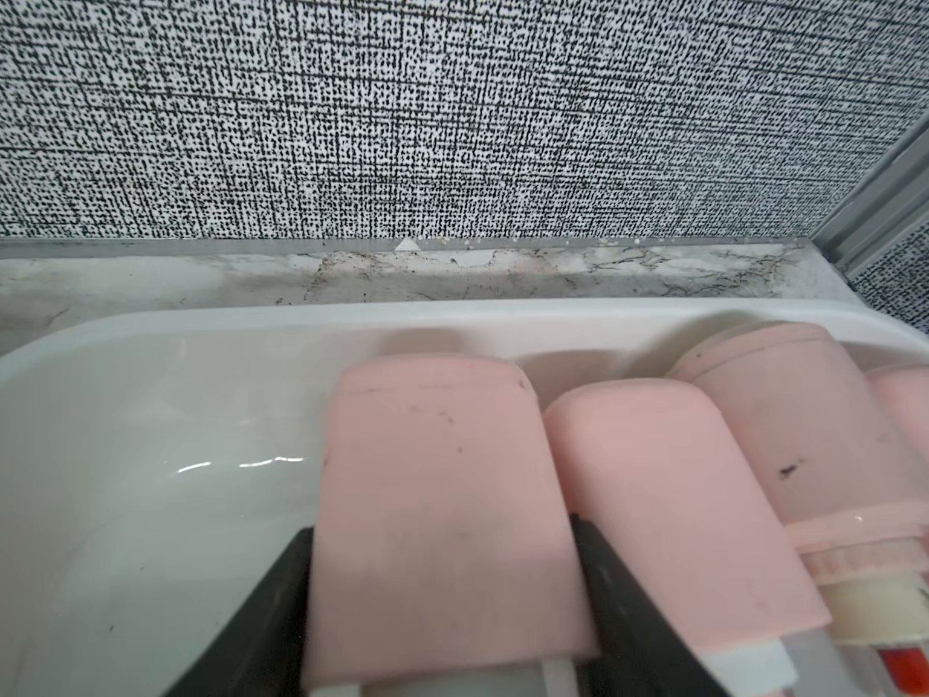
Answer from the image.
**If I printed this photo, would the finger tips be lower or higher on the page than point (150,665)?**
higher

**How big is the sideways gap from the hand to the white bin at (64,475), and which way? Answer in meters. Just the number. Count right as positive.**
-0.119

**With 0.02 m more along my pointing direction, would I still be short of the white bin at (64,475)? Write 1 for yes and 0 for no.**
1

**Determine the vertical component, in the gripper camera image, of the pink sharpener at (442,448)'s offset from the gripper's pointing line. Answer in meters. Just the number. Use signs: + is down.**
-0.029

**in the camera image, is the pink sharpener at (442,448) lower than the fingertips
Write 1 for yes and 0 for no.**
0

